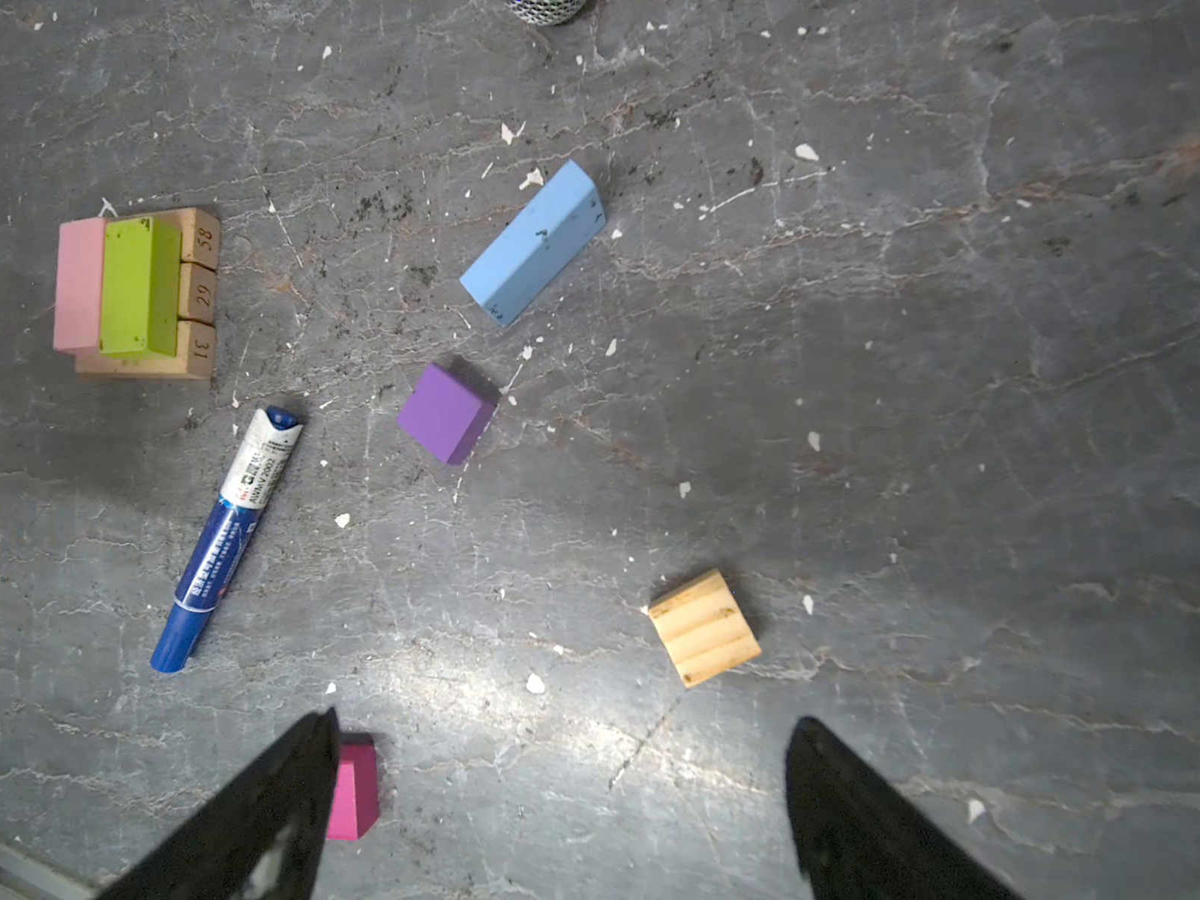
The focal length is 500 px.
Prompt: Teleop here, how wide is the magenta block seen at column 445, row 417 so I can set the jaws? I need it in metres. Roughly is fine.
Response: Roughly 0.03 m.

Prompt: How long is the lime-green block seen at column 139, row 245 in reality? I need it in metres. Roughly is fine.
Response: Estimated 0.06 m.

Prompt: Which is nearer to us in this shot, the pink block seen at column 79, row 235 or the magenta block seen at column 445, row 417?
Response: The nearer one is the magenta block.

